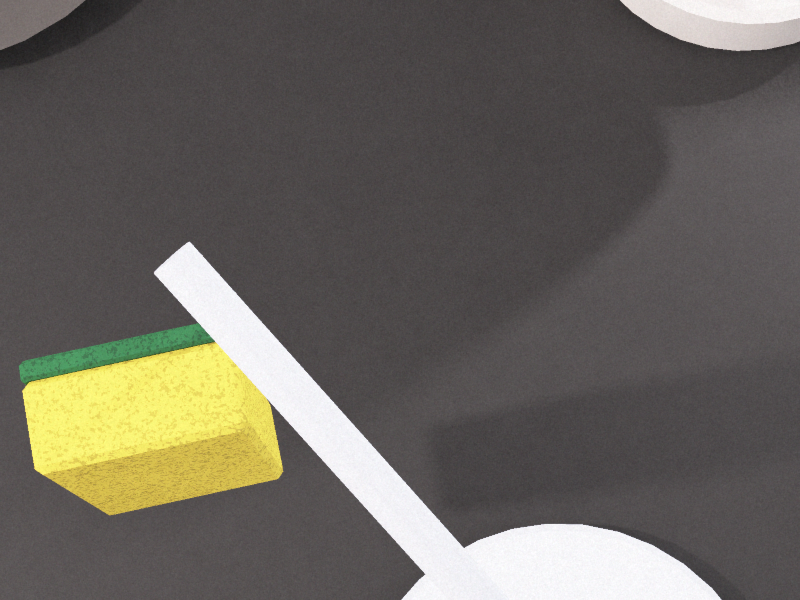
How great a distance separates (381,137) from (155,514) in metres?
0.18

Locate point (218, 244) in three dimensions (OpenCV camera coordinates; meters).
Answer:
(-0.074, -0.023, 0.684)

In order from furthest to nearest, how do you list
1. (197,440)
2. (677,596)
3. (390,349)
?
(390,349)
(677,596)
(197,440)

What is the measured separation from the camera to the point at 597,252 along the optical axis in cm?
67.7

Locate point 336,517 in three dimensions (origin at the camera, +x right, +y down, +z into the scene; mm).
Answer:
(-25, 85, 654)

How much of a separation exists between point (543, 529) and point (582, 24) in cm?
21.5

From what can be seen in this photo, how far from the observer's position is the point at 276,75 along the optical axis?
27.62 inches

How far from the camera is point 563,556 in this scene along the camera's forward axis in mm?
632

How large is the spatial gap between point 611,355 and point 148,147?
8.26 inches

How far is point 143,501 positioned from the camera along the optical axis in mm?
527

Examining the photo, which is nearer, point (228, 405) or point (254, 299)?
point (228, 405)

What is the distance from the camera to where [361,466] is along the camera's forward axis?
42.5cm

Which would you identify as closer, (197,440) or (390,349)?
(197,440)

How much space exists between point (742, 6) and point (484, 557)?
24.0 cm

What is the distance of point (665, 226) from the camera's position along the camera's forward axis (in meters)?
0.68

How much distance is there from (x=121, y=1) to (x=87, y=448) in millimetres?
312

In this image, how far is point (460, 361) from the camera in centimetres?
66.7

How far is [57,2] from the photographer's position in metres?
0.69

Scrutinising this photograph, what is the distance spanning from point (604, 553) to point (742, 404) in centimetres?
8.4

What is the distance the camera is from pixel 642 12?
0.69m

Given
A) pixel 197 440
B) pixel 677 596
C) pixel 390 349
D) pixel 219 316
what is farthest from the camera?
pixel 390 349

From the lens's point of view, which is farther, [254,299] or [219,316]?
[254,299]

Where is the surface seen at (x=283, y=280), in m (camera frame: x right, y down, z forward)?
(-0.047, -0.008, 0.679)
